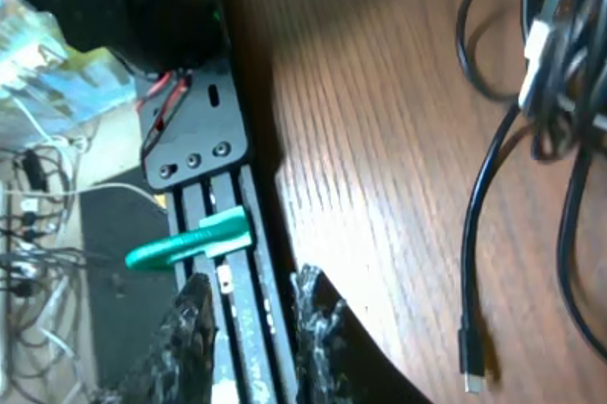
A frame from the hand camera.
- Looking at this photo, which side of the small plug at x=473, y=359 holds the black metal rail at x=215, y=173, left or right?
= left
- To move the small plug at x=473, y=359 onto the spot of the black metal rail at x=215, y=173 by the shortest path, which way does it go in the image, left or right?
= left
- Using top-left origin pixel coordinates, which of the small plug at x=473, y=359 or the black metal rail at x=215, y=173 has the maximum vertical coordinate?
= the small plug
